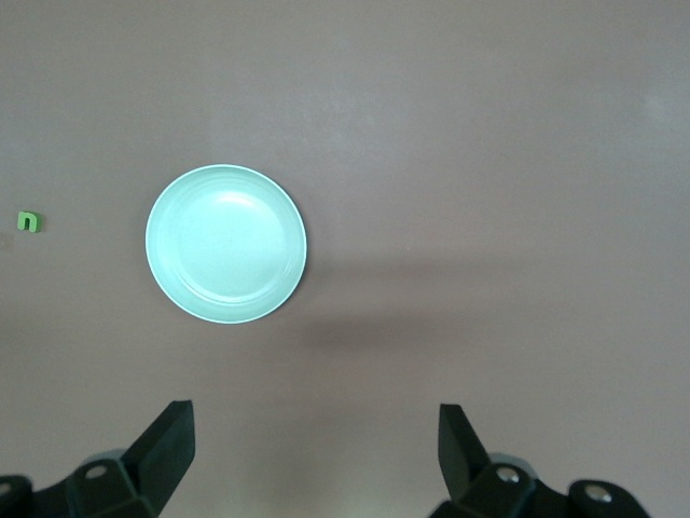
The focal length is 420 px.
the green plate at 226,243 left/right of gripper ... left
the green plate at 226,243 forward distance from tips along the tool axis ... 0.38 m
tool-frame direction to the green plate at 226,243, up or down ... up
